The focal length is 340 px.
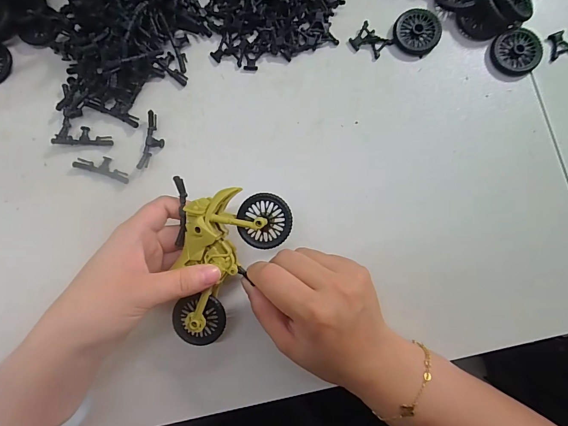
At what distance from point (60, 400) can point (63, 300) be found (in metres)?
0.06

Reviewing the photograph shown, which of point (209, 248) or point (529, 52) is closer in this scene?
point (209, 248)

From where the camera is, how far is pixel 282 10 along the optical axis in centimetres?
27.5

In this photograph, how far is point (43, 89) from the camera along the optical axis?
28.8cm

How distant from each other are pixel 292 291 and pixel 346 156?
13.3 centimetres

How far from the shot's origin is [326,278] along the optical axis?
200 millimetres

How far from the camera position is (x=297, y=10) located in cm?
27.5

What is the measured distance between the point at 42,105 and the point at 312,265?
0.887 ft

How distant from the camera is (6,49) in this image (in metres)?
0.29

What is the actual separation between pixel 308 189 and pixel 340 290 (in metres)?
0.11

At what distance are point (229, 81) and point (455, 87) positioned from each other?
18.7cm

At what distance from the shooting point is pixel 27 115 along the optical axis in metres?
0.29

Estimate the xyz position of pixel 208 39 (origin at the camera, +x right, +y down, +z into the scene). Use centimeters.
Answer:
(-6.6, -14.9, 28.9)

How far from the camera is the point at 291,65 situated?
28.6cm

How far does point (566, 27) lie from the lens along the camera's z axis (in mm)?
277

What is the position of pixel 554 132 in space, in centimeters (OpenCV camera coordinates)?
(21.1, -6.3, 27.3)

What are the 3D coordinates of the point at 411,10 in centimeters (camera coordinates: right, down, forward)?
(10.4, -16.5, 28.0)

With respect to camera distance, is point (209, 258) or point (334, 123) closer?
point (209, 258)

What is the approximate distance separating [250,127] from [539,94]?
23.2 centimetres

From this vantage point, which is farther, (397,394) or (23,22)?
(23,22)

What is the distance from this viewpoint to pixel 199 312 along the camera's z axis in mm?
231
